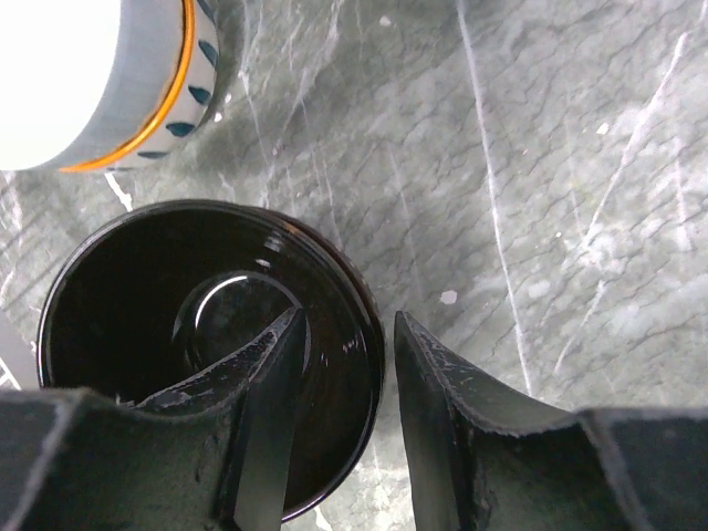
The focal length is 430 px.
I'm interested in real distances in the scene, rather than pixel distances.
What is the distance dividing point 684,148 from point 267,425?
0.20m

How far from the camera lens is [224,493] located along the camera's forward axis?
69 millimetres

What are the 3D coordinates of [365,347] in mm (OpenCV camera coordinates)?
(4, 24, 132)

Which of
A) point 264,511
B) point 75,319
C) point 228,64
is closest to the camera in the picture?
point 264,511

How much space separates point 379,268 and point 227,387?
0.439 ft

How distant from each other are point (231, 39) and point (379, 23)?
0.244 feet

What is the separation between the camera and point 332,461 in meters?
0.14

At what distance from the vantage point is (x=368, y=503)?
0.22 m

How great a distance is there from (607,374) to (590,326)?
0.02 metres

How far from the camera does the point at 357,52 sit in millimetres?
203

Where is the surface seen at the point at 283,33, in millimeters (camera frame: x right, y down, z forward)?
(-34, -114, 209)

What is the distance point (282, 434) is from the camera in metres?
0.11

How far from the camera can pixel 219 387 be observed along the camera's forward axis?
0.265ft

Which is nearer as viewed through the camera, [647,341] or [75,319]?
[75,319]

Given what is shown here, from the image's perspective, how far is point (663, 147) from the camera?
18.0 cm

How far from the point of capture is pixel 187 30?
163mm

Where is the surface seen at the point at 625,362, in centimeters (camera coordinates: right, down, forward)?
(12.0, 4.1, 18.9)

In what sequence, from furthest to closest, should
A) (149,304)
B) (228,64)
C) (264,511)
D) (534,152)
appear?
(228,64), (534,152), (149,304), (264,511)

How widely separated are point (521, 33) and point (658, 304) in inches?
5.20

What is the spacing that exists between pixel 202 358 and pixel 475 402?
0.14m

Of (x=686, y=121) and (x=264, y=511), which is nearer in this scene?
(x=264, y=511)

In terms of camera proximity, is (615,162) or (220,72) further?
(220,72)

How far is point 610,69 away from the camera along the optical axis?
18.2cm
